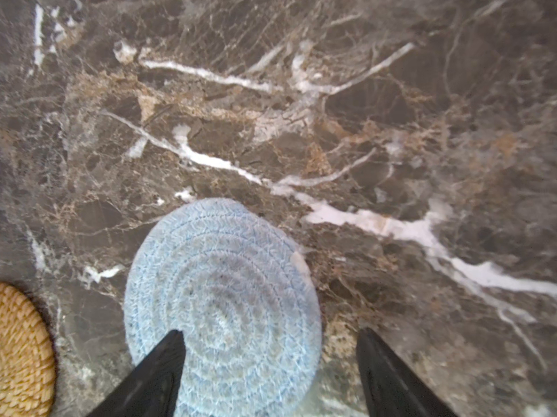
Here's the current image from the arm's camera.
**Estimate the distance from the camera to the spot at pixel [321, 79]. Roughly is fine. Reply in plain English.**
Looks like 0.12 m.

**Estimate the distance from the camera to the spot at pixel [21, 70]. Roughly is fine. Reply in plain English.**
Looks like 0.15 m.

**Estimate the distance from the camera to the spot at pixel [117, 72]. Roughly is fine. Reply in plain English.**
Looks like 0.14 m.

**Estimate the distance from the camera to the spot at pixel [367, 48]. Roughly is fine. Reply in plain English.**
Looks like 0.12 m.

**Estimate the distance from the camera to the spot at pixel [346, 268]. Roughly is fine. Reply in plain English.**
Looks like 0.11 m.

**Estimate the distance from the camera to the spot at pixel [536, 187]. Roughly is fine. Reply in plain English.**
Looks like 0.10 m.

